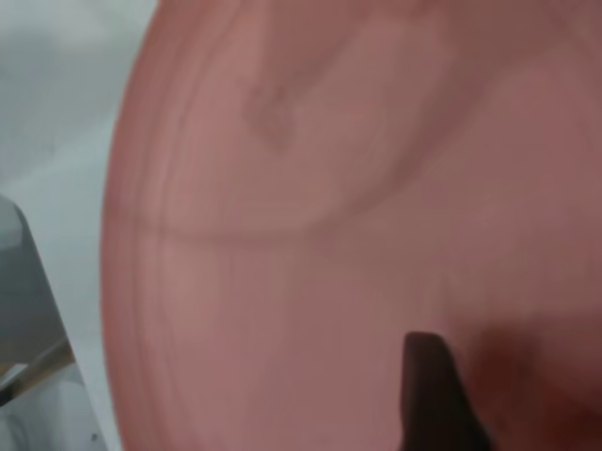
(1) Determine whether the surface at (x=66, y=400) or the surface at (x=120, y=80) is closer to the camera.
Solution: the surface at (x=120, y=80)
(2) Need the closer of the surface at (x=92, y=323) and the surface at (x=31, y=402) to the camera.
Solution: the surface at (x=92, y=323)
(3) the depth at the surface at (x=38, y=30)? No need to be exact. Spell it out.
Solution: four hundred thirty-four millimetres
(4) Along the viewing direction, how far away is the surface at (x=66, y=164)? No need to be exact. Spell it out.
Solution: three hundred ninety-three millimetres
(5) What's the distance to the surface at (x=84, y=248) from the camera position? No need to be exact. Spell it out.
Solution: three hundred sixty-nine millimetres
